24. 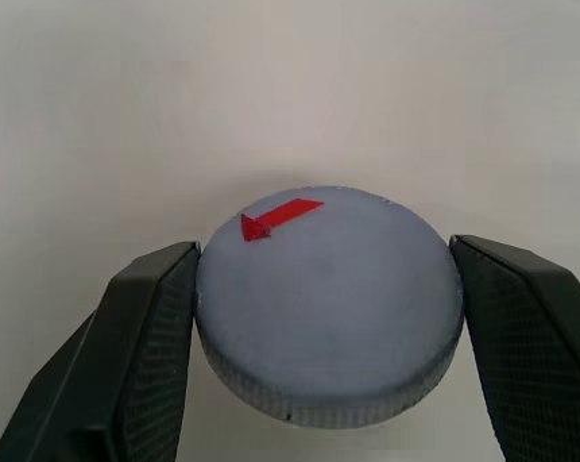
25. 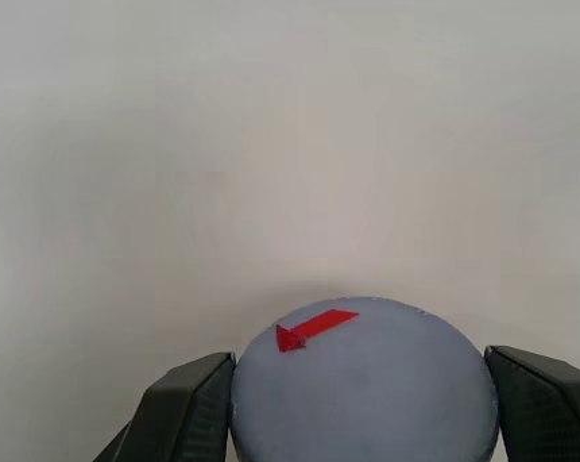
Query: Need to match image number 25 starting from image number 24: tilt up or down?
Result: Up.
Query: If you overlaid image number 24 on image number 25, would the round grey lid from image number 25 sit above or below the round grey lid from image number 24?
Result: Below.
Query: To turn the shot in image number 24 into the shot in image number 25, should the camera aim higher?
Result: Yes.
